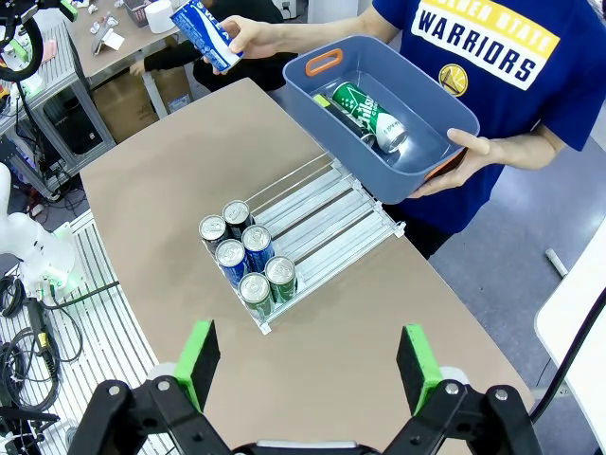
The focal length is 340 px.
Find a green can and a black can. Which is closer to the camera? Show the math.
Green can: at (377, 120), depth ≈ 48.7 cm
Black can: at (239, 218), depth ≈ 62.7 cm
Comparison: 48.7 < 62.7
Closer to the camera: green can
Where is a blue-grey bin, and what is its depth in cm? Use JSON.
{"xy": [361, 61], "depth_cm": 55.9}
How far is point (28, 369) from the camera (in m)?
0.705
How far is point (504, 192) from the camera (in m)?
1.888
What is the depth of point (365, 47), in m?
0.532
